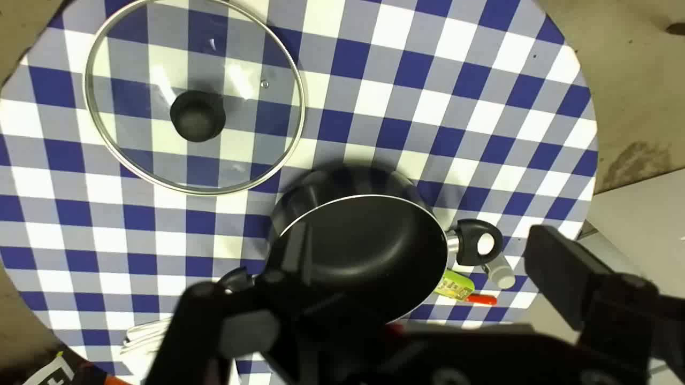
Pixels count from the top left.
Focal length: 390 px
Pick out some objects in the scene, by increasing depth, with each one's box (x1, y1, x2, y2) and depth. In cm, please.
1. glass pot lid: [83, 0, 305, 195]; 42.0 cm
2. white bottle: [482, 254, 515, 289]; 62.9 cm
3. white cloth: [119, 318, 240, 385]; 68.4 cm

